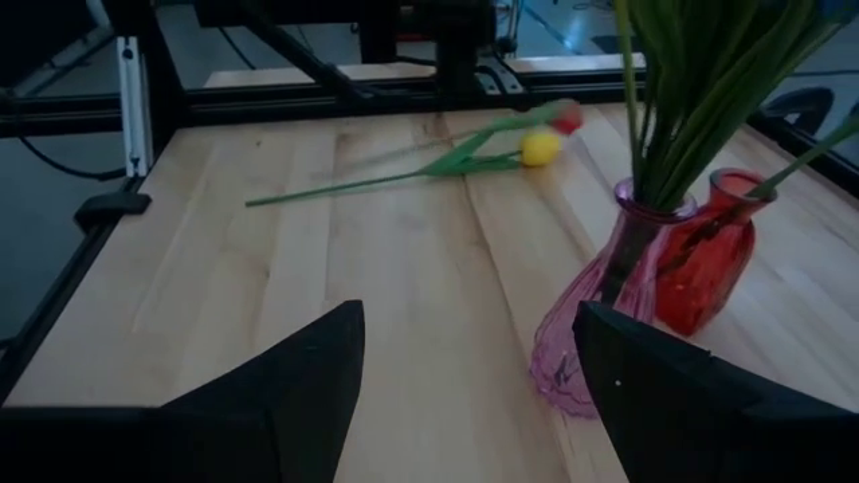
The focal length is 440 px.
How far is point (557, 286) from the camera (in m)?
0.341
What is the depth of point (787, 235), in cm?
38.9
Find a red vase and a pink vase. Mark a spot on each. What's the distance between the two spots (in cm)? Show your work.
Red vase: pixel (705, 256), depth ~ 27.9 cm
Pink vase: pixel (615, 281), depth ~ 21.6 cm
Gap across the image ~ 8.6 cm
Depth gap = 27.9 - 21.6 = 6.3 cm
Distance = sqrt(gap across the image**2 + depth gap**2) = sqrt(8.6**2 + 6.3**2) = 10.7 cm
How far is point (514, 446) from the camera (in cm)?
25.0
